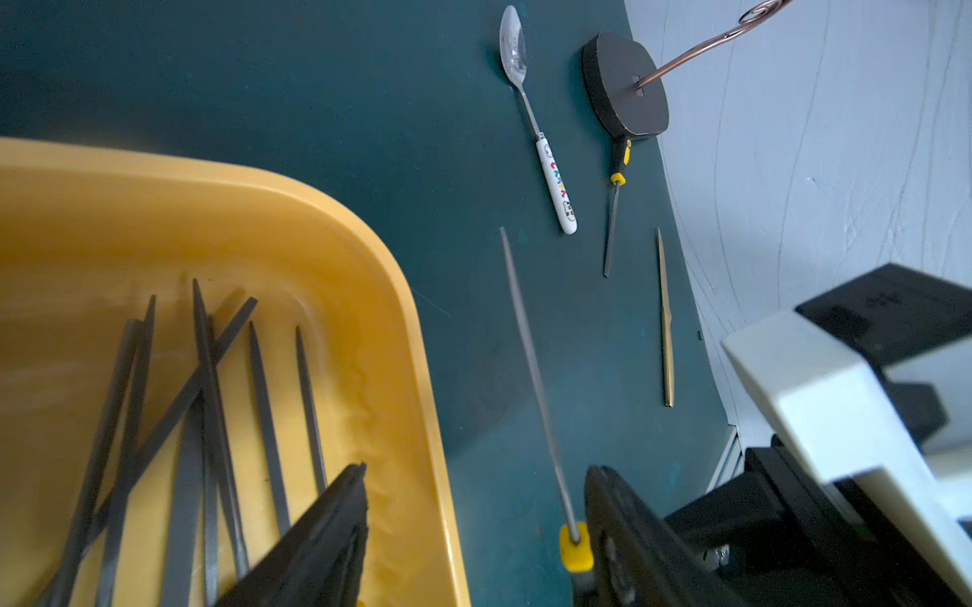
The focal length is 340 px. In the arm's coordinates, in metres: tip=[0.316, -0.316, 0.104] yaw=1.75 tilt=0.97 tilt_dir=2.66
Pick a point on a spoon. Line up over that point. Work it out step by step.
Spoon: at (511, 30)
Going straight down, the gripper lands at: (423, 469)
Error right in the picture ≈ 0.097 m
Error up in the picture ≈ 0.291 m
Picture right, in the arm's axes = (cos(yaw), sin(yaw)) = (cos(1.75), sin(1.75)) = (-0.178, 0.984)
Picture up, in the arm's axes = (-sin(yaw), cos(yaw)) = (-0.984, -0.178)
Move = error right × picture right + error up × picture up = 0.097 × (-0.178, 0.984) + 0.291 × (-0.984, -0.178) = (-0.304, 0.044) m
New position = tip + move = (0.316, -0.316) + (-0.304, 0.044) = (0.012, -0.272) m
Length of the move = √((-0.304)² + 0.044²) = 0.307 m
Lined up to begin with (within 0.02 m)? 0.307 ≥ 0.02, so no
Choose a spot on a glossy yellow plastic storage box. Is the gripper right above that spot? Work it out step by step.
Glossy yellow plastic storage box: at (119, 224)
Going straight down, the gripper lands at: (423, 469)
Error right in the picture ≈ -0.087 m
Error up in the picture ≈ 0.066 m
Picture right, in the arm's axes = (cos(yaw), sin(yaw)) = (cos(1.75), sin(1.75)) = (-0.178, 0.984)
Picture up, in the arm's axes = (-sin(yaw), cos(yaw)) = (-0.984, -0.178)
Move = error right × picture right + error up × picture up = -0.087 × (-0.178, 0.984) + 0.066 × (-0.984, -0.178) = (-0.049, -0.097) m
New position = tip + move = (0.316, -0.316) + (-0.049, -0.097) = (0.267, -0.413) m
Length of the move = √((-0.049)² + (-0.097)²) = 0.109 m
Lined up (within 0.02 m)? 0.109 ≥ 0.02, so no
